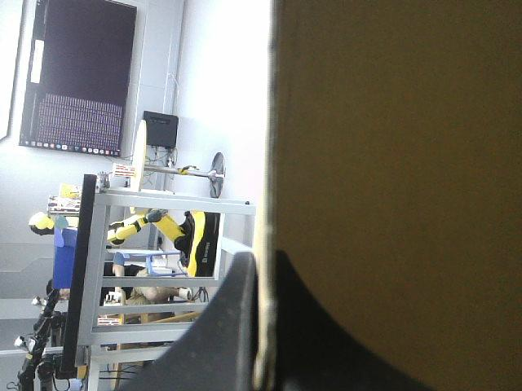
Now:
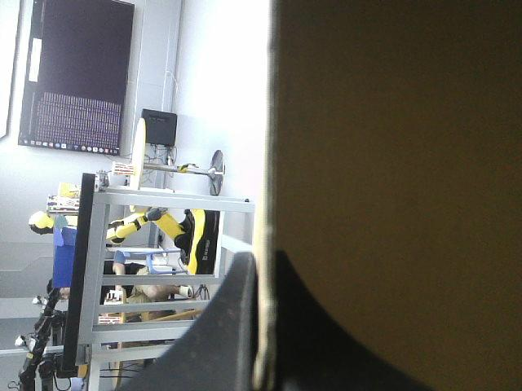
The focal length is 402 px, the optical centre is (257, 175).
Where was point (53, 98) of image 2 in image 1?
[54, 99]
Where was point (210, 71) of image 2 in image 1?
[212, 73]
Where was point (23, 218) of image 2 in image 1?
[23, 219]
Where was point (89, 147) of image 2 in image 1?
[90, 149]
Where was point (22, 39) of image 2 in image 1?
[24, 40]
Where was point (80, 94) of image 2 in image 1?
[81, 96]
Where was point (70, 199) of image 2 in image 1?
[71, 200]
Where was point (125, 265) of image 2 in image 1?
[124, 267]
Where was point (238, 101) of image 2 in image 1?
[239, 104]
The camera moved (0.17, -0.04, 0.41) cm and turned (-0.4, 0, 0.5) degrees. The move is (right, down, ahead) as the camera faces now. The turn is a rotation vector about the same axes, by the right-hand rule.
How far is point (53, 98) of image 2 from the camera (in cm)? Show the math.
In image 1: (54, 99)
Lens distortion: small
Without the rotation = (54, 99) rotated by (0.4, 0, -0.5) degrees = (53, 98)
Shift in x = 53 − 53 = 0 px, too small to triangulate
Estimated depth ≈ 498.1 cm
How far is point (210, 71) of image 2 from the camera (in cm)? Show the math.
In image 1: (212, 73)
Lens distortion: small
Without the rotation = (212, 73) rotated by (0.4, 0, -0.5) degrees = (211, 70)
Shift in x = 211 − 210 = 1 px, too small to triangulate
Estimated depth ≈ 450.7 cm
